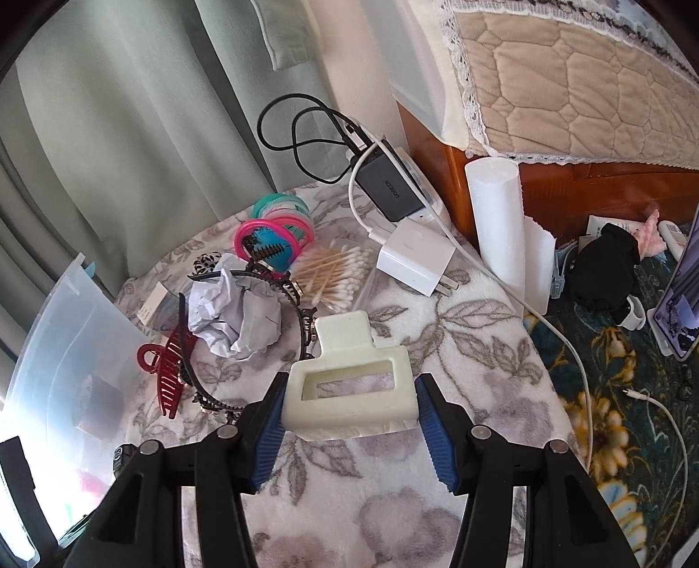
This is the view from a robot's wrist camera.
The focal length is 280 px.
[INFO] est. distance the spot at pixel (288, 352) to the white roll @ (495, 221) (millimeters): 186
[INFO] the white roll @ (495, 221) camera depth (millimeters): 171
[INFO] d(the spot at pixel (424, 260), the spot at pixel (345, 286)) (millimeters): 64
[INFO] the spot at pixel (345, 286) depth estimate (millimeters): 215
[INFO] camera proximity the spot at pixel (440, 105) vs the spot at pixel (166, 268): spot at pixel (440, 105)
